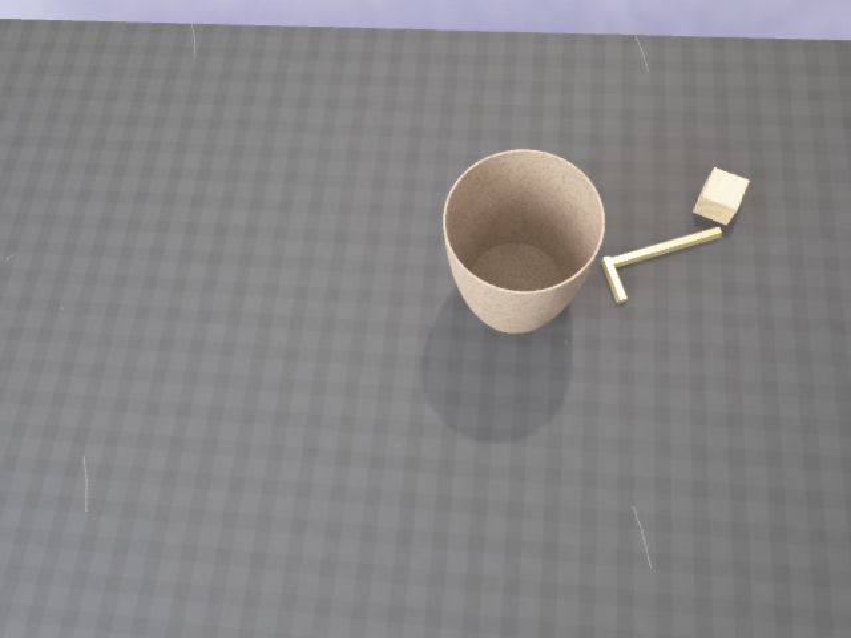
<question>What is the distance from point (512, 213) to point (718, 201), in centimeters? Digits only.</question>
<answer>13.6</answer>
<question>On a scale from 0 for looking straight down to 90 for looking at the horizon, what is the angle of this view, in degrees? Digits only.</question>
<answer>20</answer>
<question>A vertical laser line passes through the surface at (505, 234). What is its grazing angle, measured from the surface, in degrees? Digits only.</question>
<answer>12</answer>
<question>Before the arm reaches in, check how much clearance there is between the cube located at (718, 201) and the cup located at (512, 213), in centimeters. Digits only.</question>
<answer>9.6</answer>
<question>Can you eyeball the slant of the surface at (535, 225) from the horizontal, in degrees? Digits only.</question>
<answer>80</answer>
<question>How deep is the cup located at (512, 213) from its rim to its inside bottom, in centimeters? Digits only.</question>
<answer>9.8</answer>
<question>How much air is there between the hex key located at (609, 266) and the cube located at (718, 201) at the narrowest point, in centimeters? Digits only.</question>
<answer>0.6</answer>
